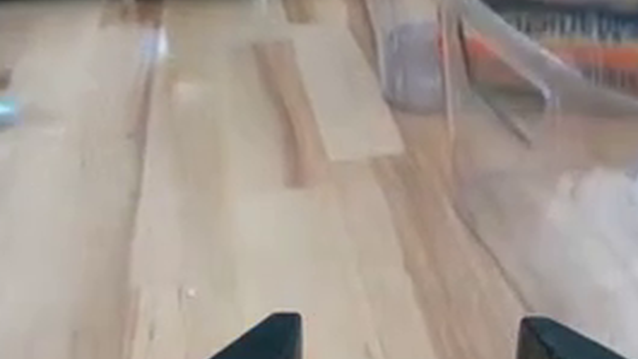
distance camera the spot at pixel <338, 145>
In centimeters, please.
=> 40.8 cm
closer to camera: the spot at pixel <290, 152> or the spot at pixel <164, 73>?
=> The spot at pixel <290, 152>
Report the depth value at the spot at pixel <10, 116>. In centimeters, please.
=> 44.3 cm
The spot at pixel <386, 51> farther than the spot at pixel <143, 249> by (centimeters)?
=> 11.3 cm
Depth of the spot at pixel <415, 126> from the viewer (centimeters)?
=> 42.4 cm
